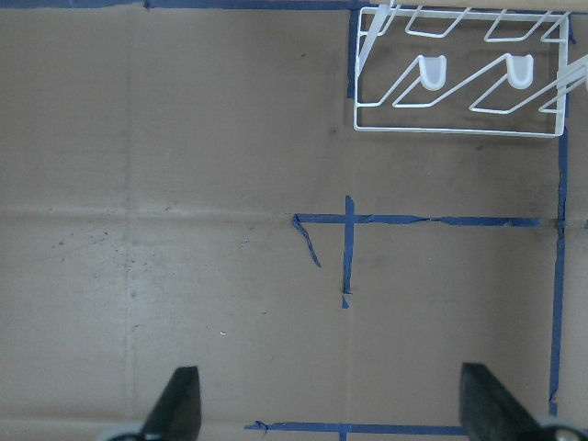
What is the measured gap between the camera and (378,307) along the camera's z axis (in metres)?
0.484

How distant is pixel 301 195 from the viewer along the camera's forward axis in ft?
1.585

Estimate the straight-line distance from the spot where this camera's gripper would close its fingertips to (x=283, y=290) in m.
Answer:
0.327

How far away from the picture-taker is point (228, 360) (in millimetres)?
489

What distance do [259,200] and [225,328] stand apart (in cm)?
15.1

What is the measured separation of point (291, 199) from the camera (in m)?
0.483

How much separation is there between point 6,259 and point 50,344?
11.0 cm

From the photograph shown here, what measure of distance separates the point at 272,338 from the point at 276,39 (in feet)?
1.107

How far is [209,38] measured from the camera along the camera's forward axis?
1.576ft

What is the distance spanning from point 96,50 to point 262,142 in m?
0.214

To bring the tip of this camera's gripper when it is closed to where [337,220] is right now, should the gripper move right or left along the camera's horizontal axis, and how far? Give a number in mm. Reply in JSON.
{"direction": "right", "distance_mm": 35}

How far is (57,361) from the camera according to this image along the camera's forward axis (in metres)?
0.493

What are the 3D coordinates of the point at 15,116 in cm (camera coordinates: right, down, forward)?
(-32.1, -11.9, 48.6)

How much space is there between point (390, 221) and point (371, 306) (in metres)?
0.098

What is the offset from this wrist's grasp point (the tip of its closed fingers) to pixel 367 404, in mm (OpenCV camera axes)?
(70, 152, 327)

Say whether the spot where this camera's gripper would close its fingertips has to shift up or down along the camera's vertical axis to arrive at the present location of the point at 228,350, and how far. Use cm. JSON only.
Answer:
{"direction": "down", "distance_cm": 9.1}

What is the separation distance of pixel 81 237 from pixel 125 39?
0.757 feet

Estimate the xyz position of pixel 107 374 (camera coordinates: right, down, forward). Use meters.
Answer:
(-0.217, 0.177, 0.492)

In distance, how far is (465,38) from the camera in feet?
1.561

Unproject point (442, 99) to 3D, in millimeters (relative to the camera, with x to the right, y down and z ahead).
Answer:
(164, -135, 478)

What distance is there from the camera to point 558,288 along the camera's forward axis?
48.0 cm

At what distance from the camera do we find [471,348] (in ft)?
1.586
